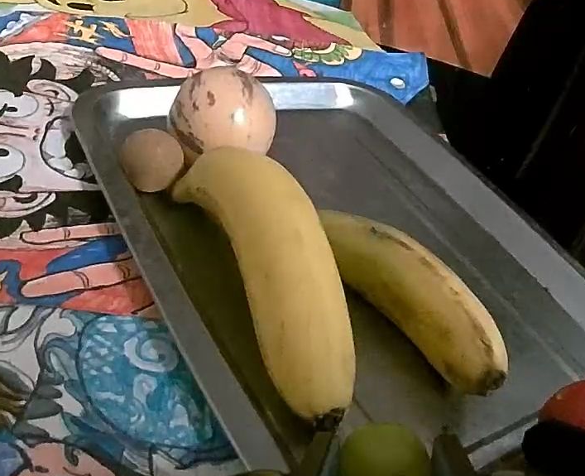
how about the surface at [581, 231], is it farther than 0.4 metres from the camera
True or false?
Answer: True.
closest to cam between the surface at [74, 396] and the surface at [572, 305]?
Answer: surface at [74, 396]
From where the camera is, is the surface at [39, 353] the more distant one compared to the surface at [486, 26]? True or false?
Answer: False.
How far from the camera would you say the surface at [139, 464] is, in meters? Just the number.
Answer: 0.158
